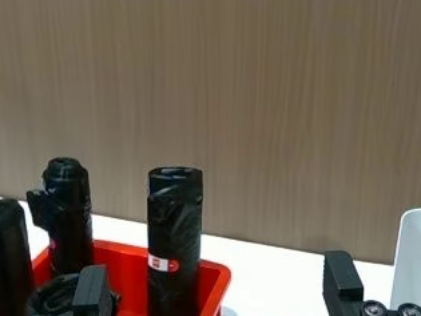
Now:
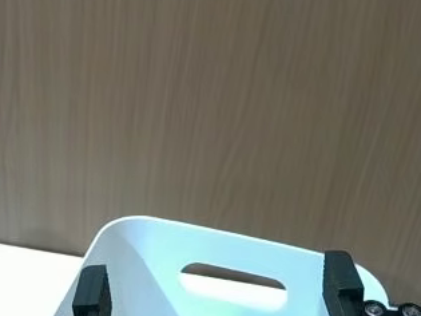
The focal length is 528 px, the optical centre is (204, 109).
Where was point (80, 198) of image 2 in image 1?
[355, 208]
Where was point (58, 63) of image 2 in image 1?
[343, 100]
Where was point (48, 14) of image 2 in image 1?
[337, 63]
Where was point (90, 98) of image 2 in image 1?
[367, 125]
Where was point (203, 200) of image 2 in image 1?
out of view
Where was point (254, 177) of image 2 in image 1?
out of view
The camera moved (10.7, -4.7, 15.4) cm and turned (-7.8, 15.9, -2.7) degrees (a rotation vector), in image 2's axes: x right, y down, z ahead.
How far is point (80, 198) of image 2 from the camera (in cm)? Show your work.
Same point in image 1: (355, 208)
Lens distortion: small
Corrected for the turn = (355, 208) rotated by (7.8, -15.9, 2.7) degrees = (200, 136)
Disparity in x = 200 - 80 = 120 px
Pixels from centre = 200 - 204 = -4 px
Depth = (focal length · move right - pixels from centre · move ahead) / disparity = (528 · 10.7 - (-4) · 15.4) / 120 = (5649.6 - (-61.6)) / 120 = 5711.2 / 120 = 47.6 cm
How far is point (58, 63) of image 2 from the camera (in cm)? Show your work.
Same point in image 1: (343, 100)
Lens distortion: small
Corrected for the turn = (343, 100) rotated by (7.8, -15.9, 2.7) degrees = (196, 32)
Disparity in x = 196 - 58 = 138 px
Pixels from centre = 196 - 204 = -8 px
Depth = (focal length · move right - pixels from centre · move ahead) / disparity = (528 · 10.7 - (-8) · 15.4) / 138 = (5649.6 - (-123.2)) / 138 = 5772.8 / 138 = 41.8 cm
